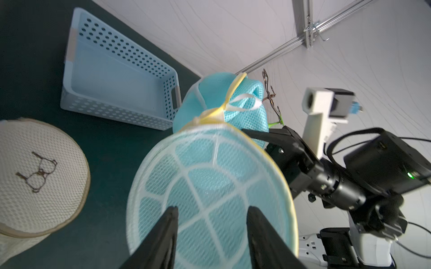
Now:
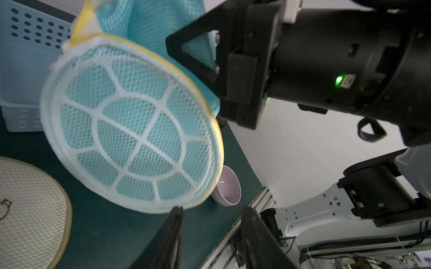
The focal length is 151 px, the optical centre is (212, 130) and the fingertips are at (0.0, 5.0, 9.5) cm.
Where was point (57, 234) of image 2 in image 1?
[78, 196]
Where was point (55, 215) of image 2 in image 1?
[79, 181]
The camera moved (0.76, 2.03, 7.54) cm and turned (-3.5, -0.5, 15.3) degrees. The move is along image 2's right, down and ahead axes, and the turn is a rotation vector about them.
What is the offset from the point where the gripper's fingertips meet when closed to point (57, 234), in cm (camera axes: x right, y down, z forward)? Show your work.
In image 1: (78, 196)
Lens distortion: small
Without the rotation = (78, 196) rotated by (3.5, 0.5, -15.3) degrees = (104, 216)
Parallax in x = 104 - 57 = 47 px
Pixels from centre = 104 - 212 = -108 px
Depth = (focal length * move right - pixels from centre * move ahead) / parallax = (151 * 0.76 - (-108) * 7.54) / 47 = (114.76 - (-814.32)) / 47 = 929.08 / 47 = 19.8 cm
Right of the camera ≈ -20.3 cm
Down from the camera ≈ 12.9 cm
Offset = (right, down, depth) - fingertips = (-20.3, 12.9, 19.8) - (0.0, 5.0, 9.5) = (-20.3, 7.9, 10.3) cm
Would the fingertips close on that exact spot? no
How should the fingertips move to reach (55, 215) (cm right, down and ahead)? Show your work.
In image 1: (79, 181)
Lens distortion: small
Without the rotation = (79, 181) rotated by (3.5, 0.5, -15.3) degrees = (101, 202)
Parallax in x = 101 - 55 = 46 px
Pixels from centre = 101 - 212 = -111 px
Depth = (focal length * move right - pixels from centre * move ahead) / parallax = (151 * 0.76 - (-111) * 7.54) / 46 = (114.76 - (-836.94)) / 46 = 951.7 / 46 = 20.7 cm
Right of the camera ≈ -21.6 cm
Down from the camera ≈ 11.0 cm
Offset = (right, down, depth) - fingertips = (-21.6, 11.0, 20.7) - (0.0, 5.0, 9.5) = (-21.6, 6.0, 11.2) cm
Would the fingertips close on that exact spot? no
